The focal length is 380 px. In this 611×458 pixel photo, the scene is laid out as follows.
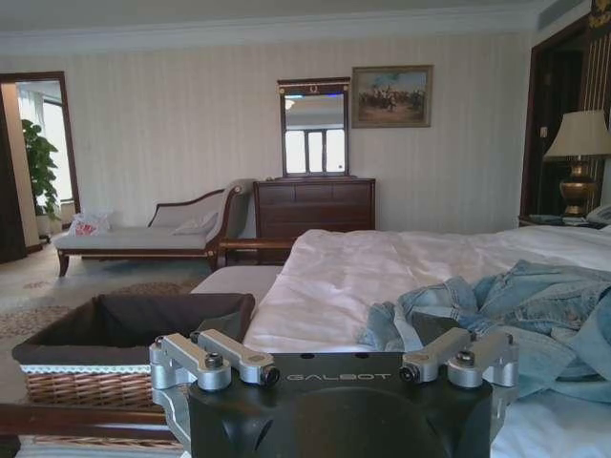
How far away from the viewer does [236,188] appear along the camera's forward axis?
3423 millimetres

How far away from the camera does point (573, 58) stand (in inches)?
137.60

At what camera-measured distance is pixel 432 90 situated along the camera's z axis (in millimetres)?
3894

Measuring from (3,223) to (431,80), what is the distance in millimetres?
5049

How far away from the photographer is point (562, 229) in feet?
5.855

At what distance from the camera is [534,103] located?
3729 millimetres

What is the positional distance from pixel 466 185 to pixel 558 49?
1.480 metres

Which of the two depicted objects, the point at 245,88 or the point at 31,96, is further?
the point at 31,96

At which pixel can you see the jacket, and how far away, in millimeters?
(506, 309), 693 millimeters

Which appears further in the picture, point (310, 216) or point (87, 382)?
point (310, 216)

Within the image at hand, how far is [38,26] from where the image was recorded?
3.907m

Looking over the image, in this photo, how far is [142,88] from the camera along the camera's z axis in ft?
13.437

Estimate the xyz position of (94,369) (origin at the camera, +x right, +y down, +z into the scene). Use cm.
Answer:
(-40.0, 25.6, 70.2)

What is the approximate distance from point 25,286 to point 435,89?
441.2cm

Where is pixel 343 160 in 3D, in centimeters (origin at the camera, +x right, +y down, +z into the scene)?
(38.9, -78.6, 403.8)

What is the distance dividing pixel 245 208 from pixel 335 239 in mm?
2146

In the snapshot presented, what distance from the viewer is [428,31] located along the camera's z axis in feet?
12.484

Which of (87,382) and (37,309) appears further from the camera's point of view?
(37,309)
